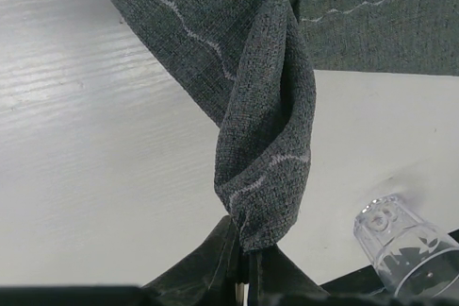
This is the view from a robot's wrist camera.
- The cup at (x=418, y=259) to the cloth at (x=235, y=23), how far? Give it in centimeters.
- 28.3 centimeters
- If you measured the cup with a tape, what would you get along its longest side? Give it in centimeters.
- 11.5 centimeters
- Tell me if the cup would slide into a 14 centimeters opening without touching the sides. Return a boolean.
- True
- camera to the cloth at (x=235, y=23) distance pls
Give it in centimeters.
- 14.7 centimeters
